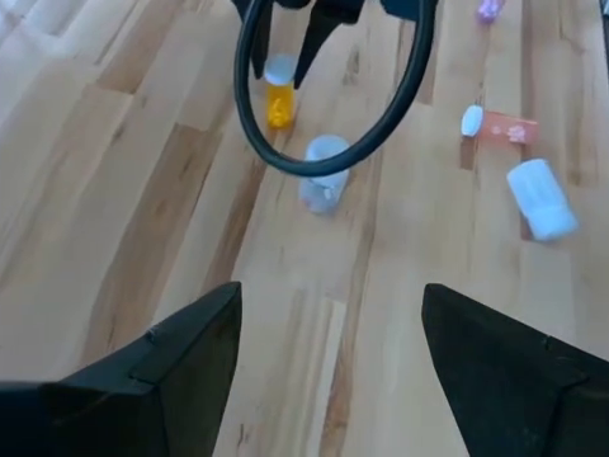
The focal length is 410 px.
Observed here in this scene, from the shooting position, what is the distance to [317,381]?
0.279 meters

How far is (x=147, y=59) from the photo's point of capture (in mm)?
384

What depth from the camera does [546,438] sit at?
0.062 meters

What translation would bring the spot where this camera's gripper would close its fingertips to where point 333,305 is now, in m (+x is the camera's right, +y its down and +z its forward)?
(0.011, 0.036, 0.193)

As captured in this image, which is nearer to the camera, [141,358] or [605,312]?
[141,358]

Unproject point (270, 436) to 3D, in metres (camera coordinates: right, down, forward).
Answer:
(-0.022, 0.134, 0.262)

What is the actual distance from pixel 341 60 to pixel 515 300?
10.65 inches

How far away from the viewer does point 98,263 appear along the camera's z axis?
11.75 inches

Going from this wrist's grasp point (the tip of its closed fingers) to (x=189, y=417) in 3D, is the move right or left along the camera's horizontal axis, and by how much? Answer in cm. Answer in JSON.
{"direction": "left", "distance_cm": 2.9}

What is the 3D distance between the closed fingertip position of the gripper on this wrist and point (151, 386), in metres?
0.061

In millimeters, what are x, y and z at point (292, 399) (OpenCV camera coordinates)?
(-8, 114, 273)

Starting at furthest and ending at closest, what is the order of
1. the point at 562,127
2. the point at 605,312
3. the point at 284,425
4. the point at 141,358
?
the point at 562,127, the point at 605,312, the point at 284,425, the point at 141,358

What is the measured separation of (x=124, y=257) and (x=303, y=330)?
142 millimetres

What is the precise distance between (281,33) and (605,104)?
0.338m

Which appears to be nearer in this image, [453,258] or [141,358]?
[141,358]

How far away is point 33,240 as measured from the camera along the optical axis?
0.301m

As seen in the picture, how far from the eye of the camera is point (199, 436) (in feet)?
0.243

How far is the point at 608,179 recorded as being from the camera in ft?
1.231

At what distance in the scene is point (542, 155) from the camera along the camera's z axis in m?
0.380

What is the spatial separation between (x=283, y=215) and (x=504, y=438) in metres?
0.267

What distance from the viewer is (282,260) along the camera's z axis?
313 mm

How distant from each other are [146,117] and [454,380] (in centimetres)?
34.2

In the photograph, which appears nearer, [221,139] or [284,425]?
[284,425]

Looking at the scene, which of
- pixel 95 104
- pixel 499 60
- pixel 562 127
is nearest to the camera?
pixel 95 104

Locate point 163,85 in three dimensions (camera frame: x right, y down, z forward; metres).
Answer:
(-0.129, -0.130, 0.372)

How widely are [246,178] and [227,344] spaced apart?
0.262 m

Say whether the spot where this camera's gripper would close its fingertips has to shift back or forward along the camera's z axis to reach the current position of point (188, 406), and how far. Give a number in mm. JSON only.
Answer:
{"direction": "back", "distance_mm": 42}
